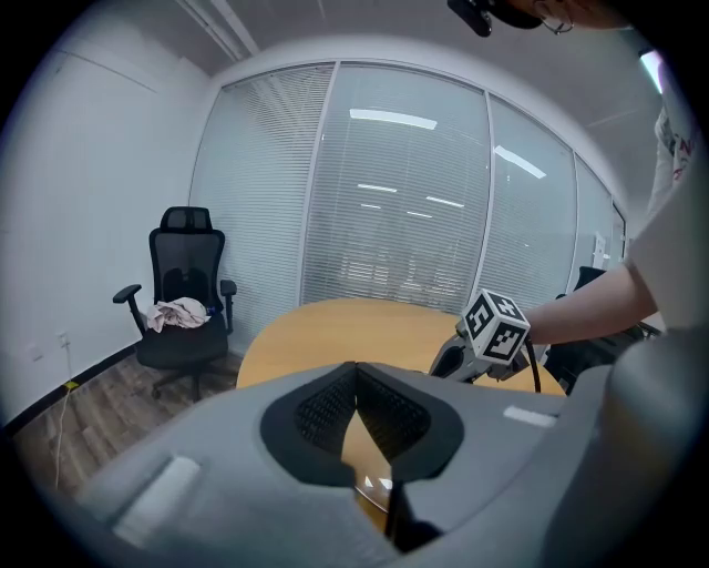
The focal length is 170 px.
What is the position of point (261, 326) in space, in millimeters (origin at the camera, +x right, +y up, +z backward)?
(-712, -355, -1171)

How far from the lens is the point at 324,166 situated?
0.910 meters

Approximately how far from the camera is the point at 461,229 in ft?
2.967

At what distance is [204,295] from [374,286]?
1171mm

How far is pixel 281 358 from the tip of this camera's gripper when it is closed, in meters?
0.332

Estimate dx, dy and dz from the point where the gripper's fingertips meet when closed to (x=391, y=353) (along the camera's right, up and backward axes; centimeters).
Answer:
(10.0, -15.7, -34.5)

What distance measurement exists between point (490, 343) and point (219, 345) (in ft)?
3.634

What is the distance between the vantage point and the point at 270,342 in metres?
0.410

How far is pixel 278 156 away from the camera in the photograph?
0.906m

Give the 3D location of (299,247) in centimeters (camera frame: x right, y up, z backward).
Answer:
(-34.3, 20.6, -101.0)

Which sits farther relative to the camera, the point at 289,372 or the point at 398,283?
the point at 398,283

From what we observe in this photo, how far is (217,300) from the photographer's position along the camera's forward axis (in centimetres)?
100.2

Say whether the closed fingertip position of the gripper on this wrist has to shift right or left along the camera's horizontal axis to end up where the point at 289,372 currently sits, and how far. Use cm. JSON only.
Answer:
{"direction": "left", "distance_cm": 14.7}

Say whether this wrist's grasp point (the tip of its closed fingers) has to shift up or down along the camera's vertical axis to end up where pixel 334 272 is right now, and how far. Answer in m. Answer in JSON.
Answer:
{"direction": "up", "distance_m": 0.106}

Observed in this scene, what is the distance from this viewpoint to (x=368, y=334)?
55.2 cm

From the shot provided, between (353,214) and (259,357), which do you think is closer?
(259,357)

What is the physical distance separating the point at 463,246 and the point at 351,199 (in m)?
0.748

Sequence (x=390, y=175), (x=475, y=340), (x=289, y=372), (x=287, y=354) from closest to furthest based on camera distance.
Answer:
(x=475, y=340)
(x=289, y=372)
(x=287, y=354)
(x=390, y=175)

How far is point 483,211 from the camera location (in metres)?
0.863

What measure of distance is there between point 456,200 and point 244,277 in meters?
1.528

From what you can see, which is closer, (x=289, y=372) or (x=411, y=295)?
(x=289, y=372)

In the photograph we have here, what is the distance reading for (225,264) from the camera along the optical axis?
1094 millimetres

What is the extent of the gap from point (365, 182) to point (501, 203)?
0.909 m

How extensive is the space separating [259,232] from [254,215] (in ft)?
0.413

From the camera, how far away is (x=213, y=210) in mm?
1014

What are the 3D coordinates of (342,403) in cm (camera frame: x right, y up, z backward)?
(-0.7, -7.5, -8.9)

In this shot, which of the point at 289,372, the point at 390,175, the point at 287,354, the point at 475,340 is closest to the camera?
the point at 475,340
